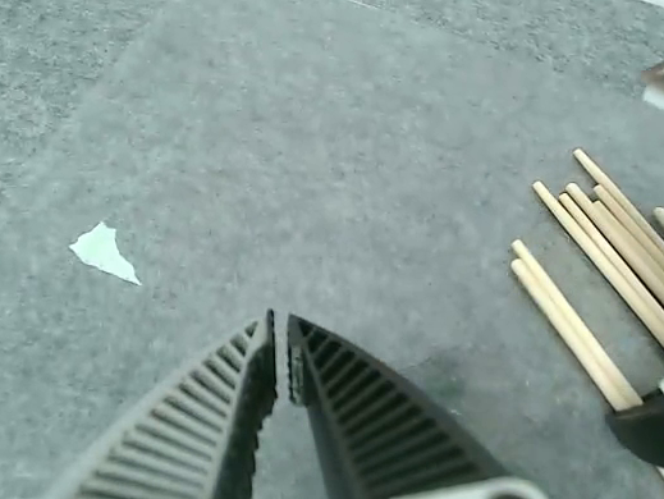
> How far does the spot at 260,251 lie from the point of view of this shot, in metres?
I'd say 0.242 metres.
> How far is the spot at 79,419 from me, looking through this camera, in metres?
That's 0.196 metres.
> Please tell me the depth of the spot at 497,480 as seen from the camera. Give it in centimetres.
8.1 centimetres, roughly.
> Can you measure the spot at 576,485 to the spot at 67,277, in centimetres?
Approximately 20.5 centimetres.
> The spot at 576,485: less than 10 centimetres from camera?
no
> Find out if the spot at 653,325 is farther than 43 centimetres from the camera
no
